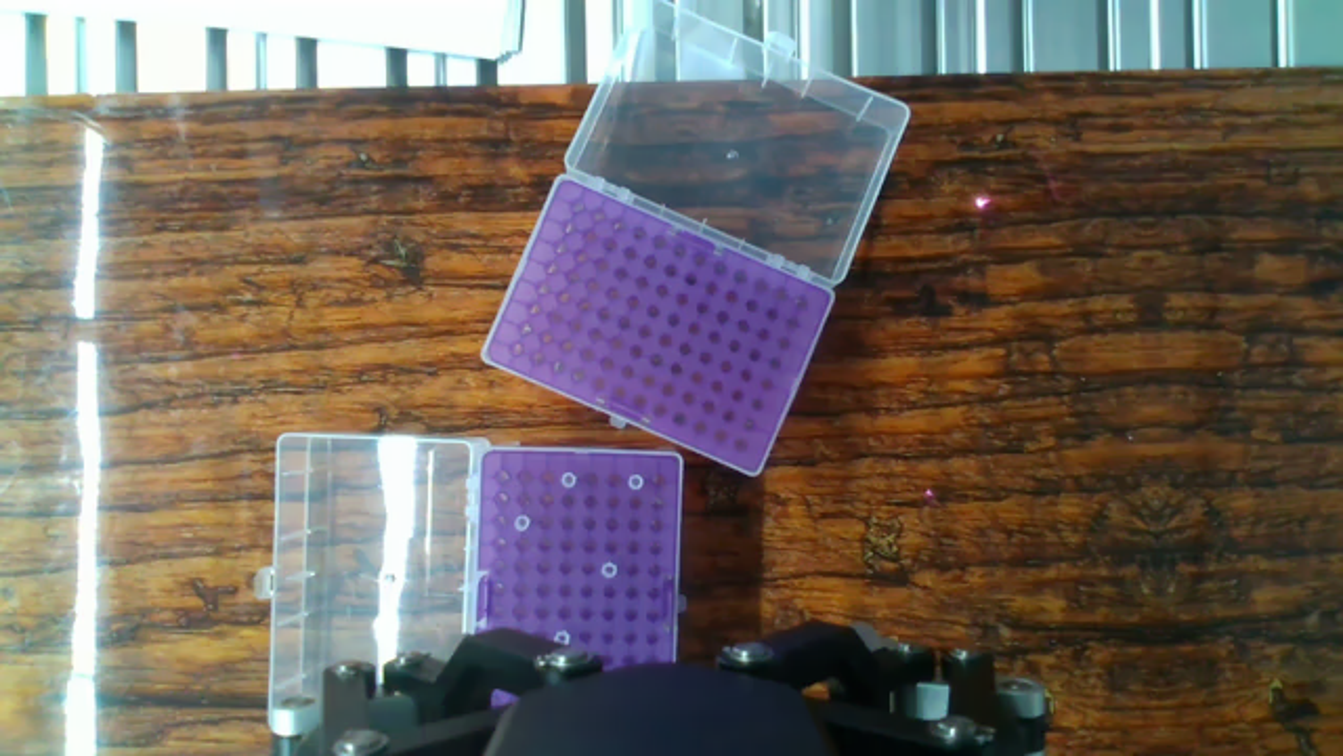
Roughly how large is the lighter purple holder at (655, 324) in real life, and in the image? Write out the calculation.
Real size ~ 12.1 cm
Edges: (518, 267), (796, 385)
Size in the image = sqrt((796 - 518)**2 + (385 - 267)**2) = 302 px
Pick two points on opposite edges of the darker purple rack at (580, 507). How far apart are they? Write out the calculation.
Real size ~ 7.8 cm
Edges: (478, 554), (675, 560)
Size in the image = sqrt((675 - 478)**2 + (560 - 554)**2) = 197 px
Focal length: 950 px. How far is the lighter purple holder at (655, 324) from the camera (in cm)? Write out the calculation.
Depth = focal length * real size / size in the image = 950 * 12.1 / 302 = 38.1 cm
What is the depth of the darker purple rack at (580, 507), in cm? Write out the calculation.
Depth = focal length * real size / size in the image = 950 * 7.8 / 197 = 37.6 cm
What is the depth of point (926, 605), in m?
0.424
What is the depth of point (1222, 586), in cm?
42.7
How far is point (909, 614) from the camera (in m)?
0.424
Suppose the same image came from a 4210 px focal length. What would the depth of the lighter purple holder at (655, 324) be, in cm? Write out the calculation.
Depth = focal length * real size / size in the image = 4210 * 12.1 / 302 = 168.7 cm
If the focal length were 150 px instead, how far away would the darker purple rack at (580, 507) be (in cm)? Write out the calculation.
Depth = focal length * real size / size in the image = 150 * 7.8 / 197 = 5.9 cm
